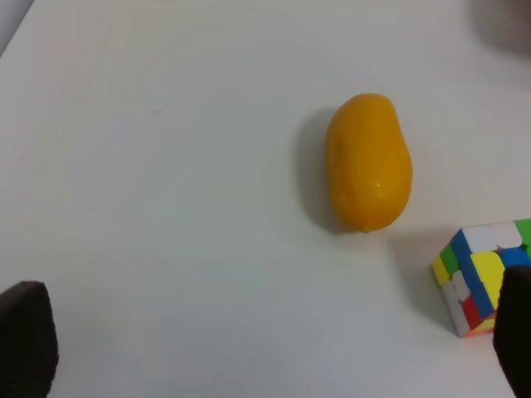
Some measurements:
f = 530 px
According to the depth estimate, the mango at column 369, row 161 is 257 millimeters from the camera.
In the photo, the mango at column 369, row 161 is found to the right of the gripper.
